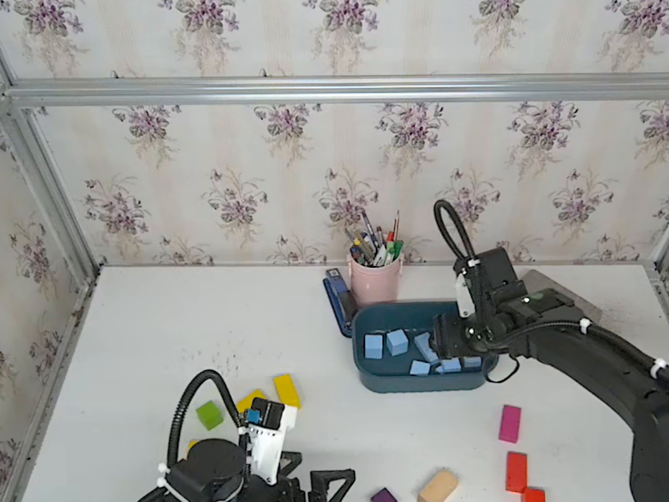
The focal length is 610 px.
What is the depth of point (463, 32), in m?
0.935
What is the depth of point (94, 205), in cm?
115.3
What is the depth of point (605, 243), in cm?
125.3
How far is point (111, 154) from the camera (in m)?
1.063
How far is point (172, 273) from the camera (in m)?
1.230
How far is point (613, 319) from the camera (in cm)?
115.3
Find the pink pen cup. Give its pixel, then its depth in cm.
(368, 285), 113.2 cm
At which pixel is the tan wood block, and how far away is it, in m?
(445, 480), 0.919 m
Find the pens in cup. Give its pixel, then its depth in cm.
(373, 249), 112.5 cm
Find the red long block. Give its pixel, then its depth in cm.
(516, 461), 95.9 cm
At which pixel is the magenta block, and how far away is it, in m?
(510, 418), 1.002 m
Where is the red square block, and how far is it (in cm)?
(533, 500), 90.2 cm
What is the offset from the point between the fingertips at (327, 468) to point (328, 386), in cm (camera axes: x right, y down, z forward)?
-1.3, -7.6, 26.4
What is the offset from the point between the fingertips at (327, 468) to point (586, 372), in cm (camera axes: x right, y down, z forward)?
27.3, -13.3, -15.0
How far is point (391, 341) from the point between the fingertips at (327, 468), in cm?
34.8
